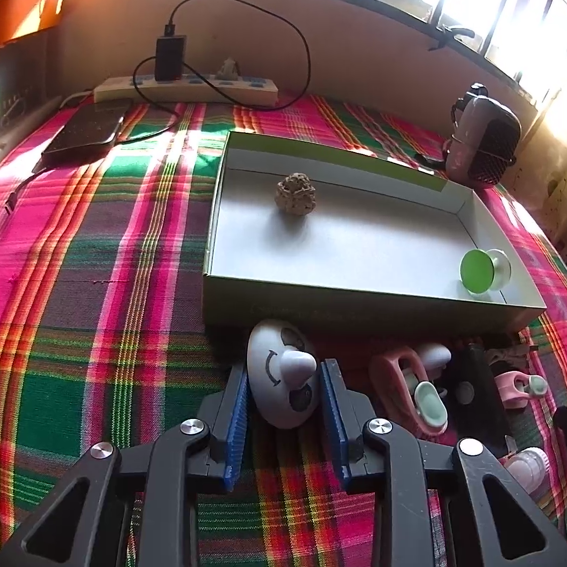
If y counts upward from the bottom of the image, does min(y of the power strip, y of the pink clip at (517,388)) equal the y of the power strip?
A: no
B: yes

A

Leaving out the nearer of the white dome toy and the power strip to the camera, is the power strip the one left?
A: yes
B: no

A

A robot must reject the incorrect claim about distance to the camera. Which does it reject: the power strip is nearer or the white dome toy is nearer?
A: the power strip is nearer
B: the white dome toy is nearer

A

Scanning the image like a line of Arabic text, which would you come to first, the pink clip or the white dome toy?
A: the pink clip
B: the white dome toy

A

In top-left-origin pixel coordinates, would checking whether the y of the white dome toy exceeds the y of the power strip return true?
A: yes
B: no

A

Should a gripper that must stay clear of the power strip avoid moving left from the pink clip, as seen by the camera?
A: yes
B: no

A

